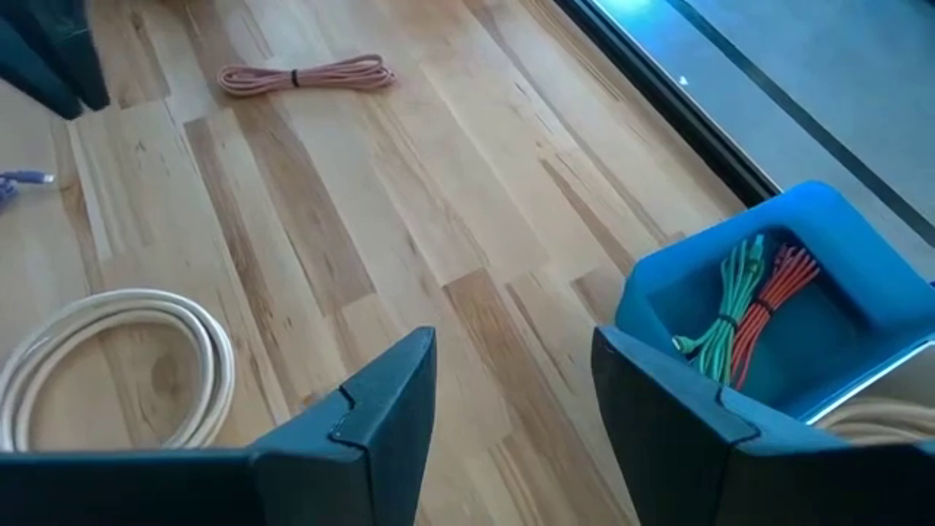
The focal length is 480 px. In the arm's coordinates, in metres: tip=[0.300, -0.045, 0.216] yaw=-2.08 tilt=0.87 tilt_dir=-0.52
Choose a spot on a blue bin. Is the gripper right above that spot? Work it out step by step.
Blue bin: pixel (849, 328)
Where the gripper would land: (488, 463)
Offset right in the image: about 0.283 m
Offset up in the image: about 0.098 m
Image right, in the arm's axes = (cos(yaw), sin(yaw)) = (cos(-2.08), sin(-2.08)) = (-0.487, -0.873)
Image up, in the arm's axes = (-sin(yaw), cos(yaw)) = (0.873, -0.487)
Move = offset right * image right + offset up * image up = 0.283 * (-0.487, -0.873) + 0.098 * (0.873, -0.487) = (-0.052, -0.295) m
New position = tip + move = (0.300, -0.045) + (-0.052, -0.295) = (0.248, -0.340) m
Length of the move = sqrt((-0.052)^2 + (-0.295)^2) = 0.300 m
Lined up (within 0.02 m)? 0.300 >= 0.02, so no
